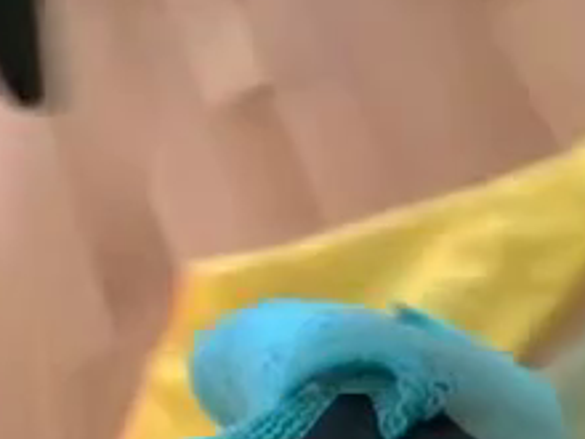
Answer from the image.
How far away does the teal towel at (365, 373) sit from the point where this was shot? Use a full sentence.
From where the picture was taken, the teal towel at (365, 373) is about 4 in away.

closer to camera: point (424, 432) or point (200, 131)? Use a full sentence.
Between point (424, 432) and point (200, 131), the one closer to the camera is point (424, 432).

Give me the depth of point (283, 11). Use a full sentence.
The camera's distance to point (283, 11) comes out to 23 in.

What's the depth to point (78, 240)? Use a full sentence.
Point (78, 240) sits 21 in from the camera.

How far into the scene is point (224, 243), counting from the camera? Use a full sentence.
The distance between the lens and point (224, 243) is 20 in.

